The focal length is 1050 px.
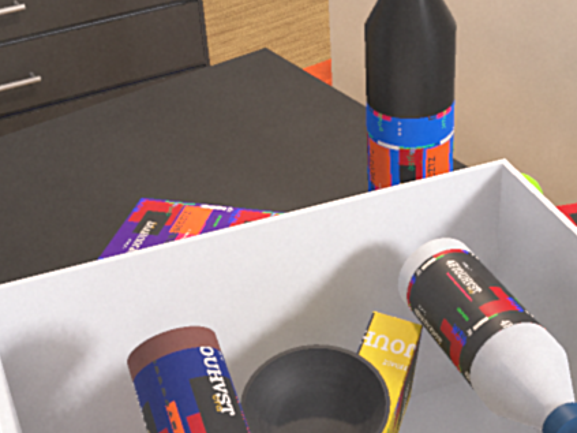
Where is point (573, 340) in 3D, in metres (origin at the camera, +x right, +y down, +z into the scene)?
(0.210, 0.091, 0.760)

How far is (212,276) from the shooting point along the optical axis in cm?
76.5

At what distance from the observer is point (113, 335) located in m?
0.76

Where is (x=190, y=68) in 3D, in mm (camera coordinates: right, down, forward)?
(-214, -321, 2313)

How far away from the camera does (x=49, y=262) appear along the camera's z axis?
1111 mm

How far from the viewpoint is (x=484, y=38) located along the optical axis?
1298mm

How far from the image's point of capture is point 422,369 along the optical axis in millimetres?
892

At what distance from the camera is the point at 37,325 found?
736 mm

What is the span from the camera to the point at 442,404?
89.4cm

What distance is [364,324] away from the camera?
84.2 centimetres

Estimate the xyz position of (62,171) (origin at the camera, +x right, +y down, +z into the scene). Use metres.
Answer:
(-0.268, -0.053, 1.265)

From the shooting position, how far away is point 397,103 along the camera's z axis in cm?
99.5
